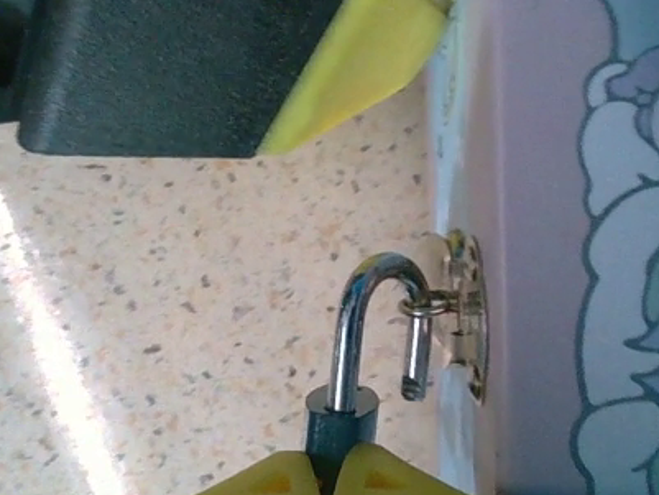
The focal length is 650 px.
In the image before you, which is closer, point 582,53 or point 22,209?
point 582,53

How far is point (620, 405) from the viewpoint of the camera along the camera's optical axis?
7.8cm

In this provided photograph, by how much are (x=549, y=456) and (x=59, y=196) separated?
0.14 metres

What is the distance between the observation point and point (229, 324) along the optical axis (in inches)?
6.32

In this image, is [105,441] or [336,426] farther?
[105,441]

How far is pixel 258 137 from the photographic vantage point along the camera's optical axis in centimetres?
9.8

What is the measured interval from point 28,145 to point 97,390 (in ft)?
0.28

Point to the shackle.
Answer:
[359, 323]

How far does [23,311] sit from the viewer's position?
6.41 inches

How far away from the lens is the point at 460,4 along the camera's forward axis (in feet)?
0.31

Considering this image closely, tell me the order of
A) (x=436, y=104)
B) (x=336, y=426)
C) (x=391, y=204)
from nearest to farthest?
(x=336, y=426), (x=436, y=104), (x=391, y=204)

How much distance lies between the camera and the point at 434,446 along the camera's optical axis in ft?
0.52

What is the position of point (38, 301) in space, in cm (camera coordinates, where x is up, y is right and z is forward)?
(-1.4, -7.4, 16.3)

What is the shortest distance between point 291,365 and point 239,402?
0.02 m

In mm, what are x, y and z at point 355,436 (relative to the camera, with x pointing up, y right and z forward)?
(-26, 4, 90)

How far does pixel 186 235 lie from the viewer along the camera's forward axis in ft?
0.53

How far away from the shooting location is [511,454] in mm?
70

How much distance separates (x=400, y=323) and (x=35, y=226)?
9.5 cm
